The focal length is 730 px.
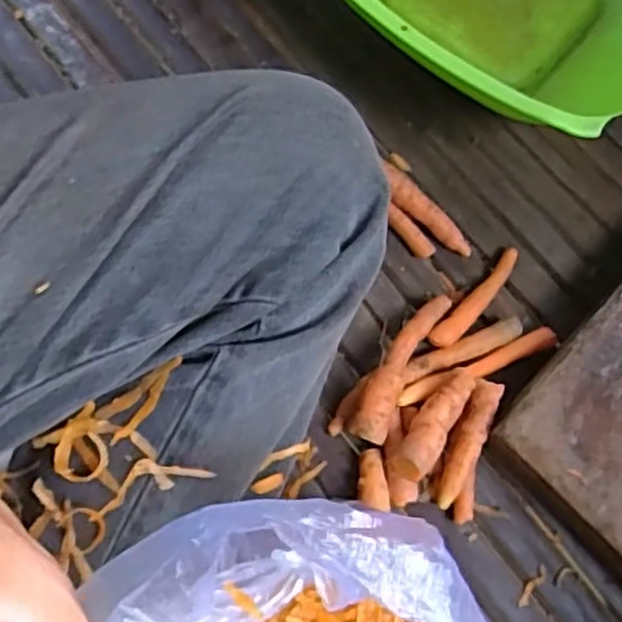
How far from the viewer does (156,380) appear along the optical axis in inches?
11.85

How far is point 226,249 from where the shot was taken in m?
0.293

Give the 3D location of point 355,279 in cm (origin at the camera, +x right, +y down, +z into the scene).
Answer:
(2.1, -1.5, 33.2)

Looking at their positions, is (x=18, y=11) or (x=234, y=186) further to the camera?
(x=18, y=11)

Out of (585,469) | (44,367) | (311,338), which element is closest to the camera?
(44,367)

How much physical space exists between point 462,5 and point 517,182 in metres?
0.139

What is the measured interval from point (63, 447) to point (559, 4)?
1.475 ft

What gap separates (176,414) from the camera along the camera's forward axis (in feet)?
0.986

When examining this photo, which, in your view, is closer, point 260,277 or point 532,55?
point 260,277

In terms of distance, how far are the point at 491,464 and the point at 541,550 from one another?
0.051m

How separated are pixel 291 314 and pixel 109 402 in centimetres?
8.3

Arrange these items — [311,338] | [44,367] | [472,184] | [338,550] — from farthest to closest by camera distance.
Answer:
[472,184], [311,338], [44,367], [338,550]

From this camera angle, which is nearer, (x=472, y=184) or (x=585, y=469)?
(x=585, y=469)

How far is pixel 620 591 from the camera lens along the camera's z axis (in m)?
0.415

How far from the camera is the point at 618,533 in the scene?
0.388 meters

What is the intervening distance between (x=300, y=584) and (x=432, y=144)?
0.312 meters

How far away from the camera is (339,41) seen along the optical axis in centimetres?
50.8

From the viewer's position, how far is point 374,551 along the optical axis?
229mm

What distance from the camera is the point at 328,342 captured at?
33.6cm

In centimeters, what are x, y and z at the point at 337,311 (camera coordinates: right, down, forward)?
(1.2, 0.0, 32.7)

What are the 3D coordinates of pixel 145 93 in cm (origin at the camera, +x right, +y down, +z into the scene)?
(-7.4, -9.8, 31.6)

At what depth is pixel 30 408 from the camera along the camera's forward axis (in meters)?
0.289

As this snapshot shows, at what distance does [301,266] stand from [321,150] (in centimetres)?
5.5
